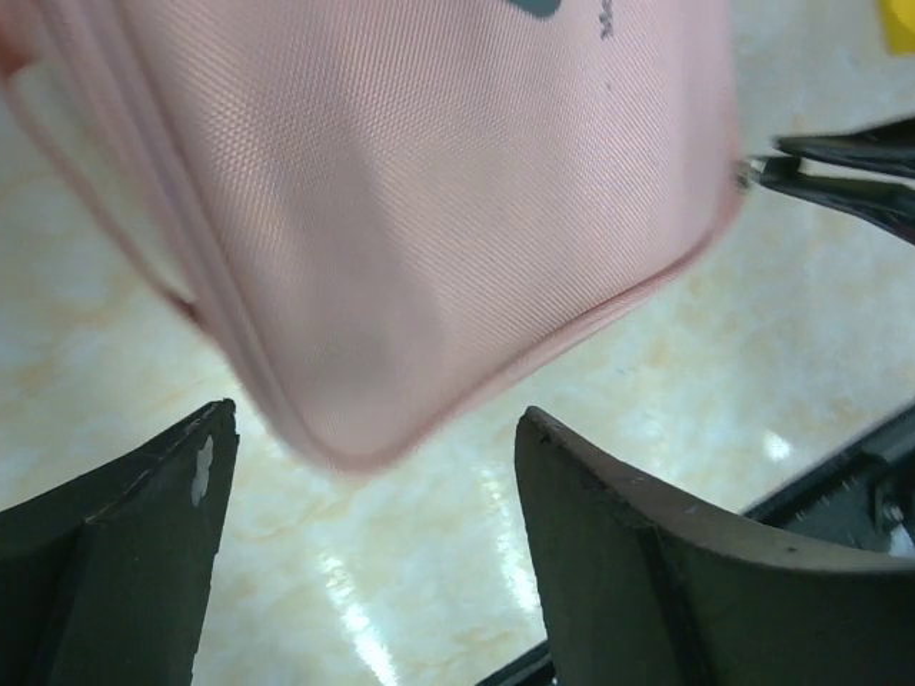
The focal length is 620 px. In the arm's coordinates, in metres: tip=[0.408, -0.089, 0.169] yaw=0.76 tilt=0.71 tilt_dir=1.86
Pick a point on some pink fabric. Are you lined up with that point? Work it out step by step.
Pink fabric: pixel (429, 170)
Going straight down, the gripper lands at: (320, 375)
Offset right in the picture ≈ 0.035 m
Offset up in the picture ≈ 0.060 m
Picture right, in the arm's axes = (cos(yaw), sin(yaw)) = (cos(0.76), sin(0.76)) = (0.725, 0.689)
Picture up, in the arm's axes = (-sin(yaw), cos(yaw)) = (-0.689, 0.725)
Move = offset right · picture right + offset up · picture up = 0.035 · (0.725, 0.689) + 0.060 · (-0.689, 0.725) = (-0.016, 0.068) m
New position = tip + move = (0.408, -0.089) + (-0.016, 0.068) = (0.392, -0.021) m
Distance to move = √((-0.016)² + 0.068²) = 0.070 m
Lined up (within 0.02 m)? 0.070 ≥ 0.02, so no
